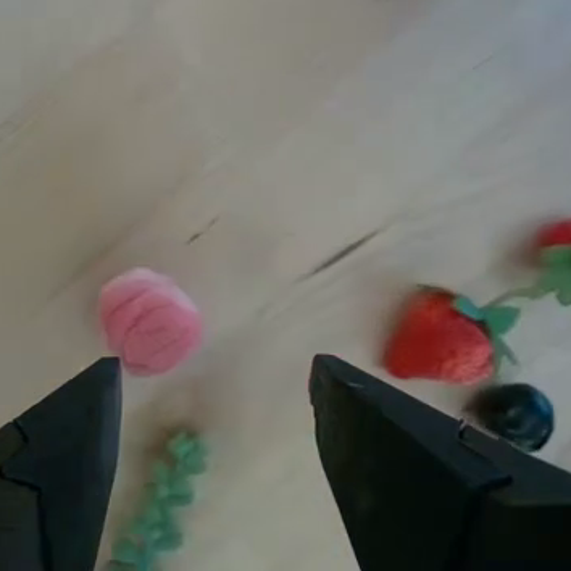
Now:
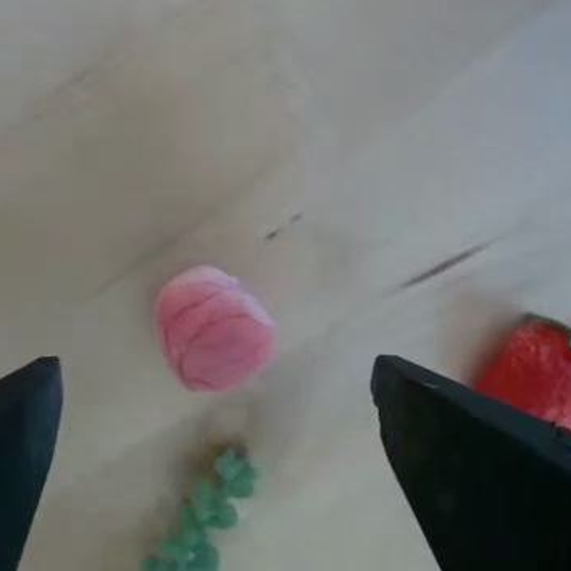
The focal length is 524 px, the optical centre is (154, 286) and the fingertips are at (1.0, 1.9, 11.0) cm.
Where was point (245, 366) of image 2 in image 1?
[179, 350]
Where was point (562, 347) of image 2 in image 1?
[448, 310]
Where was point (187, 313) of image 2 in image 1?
[124, 308]
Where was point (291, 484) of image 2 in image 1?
[236, 461]
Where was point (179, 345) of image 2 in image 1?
[119, 336]
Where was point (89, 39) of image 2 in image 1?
[19, 83]
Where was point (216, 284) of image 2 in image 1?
[148, 282]
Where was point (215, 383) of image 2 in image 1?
[154, 367]
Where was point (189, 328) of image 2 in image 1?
[127, 321]
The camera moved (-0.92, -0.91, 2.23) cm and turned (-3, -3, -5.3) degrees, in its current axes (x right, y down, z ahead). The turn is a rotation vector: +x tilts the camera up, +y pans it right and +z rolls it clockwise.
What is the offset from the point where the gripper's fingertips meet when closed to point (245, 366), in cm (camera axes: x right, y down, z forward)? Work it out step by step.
Same point in image 1: (179, 350)
Lens distortion: small
With the camera's turn undone = (179, 350) rotated by (3, 3, 5.3) degrees = (202, 326)
Shift in x = 202 - 245 = -43 px
Pixels from centre = 202 - 154 = 48 px
Depth = (focal length * move right - pixels from centre * move ahead) / shift = (524 * (-0.92) - 48 * 2.23) / (-43) = (-482.08 - 107.04) / (-43) = -589.12 / (-43) = 13.7 cm
Right of the camera = (x - centre x) * depth / focal length = (245 - 154) * 13.7 / 524 = 2.4 cm
Down from the camera = (y - centre y) * depth / focal length = (366 - 286) * 13.7 / 524 = 2.1 cm
From the fingertips = (right, down, depth) - fingertips = (2.4, 2.1, 13.7) - (1.0, 1.9, 11.0) = (1.4, 0.2, 2.7) cm
Between the fingers? no
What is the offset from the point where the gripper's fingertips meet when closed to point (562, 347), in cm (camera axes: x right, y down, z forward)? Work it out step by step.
Same point in image 1: (448, 310)
Lens distortion: small
With the camera's turn undone = (448, 310) rotated by (3, 3, 5.3) degrees = (482, 312)
Shift in x = 482 - 562 = -80 px
Pixels from centre = 482 - 154 = 328 px
Depth = (focal length * move right - pixels from centre * move ahead) / shift = (524 * (-0.92) - 328 * 2.23) / (-80) = (-482.08 - 731.44) / (-80) = -1213.52 / (-80) = 15.2 cm
Right of the camera = (x - centre x) * depth / focal length = (562 - 154) * 15.2 / 524 = 11.8 cm
Down from the camera = (y - centre y) * depth / focal length = (347 - 286) * 15.2 / 524 = 1.8 cm
From the fingertips = (right, down, depth) - fingertips = (11.8, 1.8, 15.2) - (1.0, 1.9, 11.0) = (10.8, -0.1, 4.2) cm
Between the fingers? no
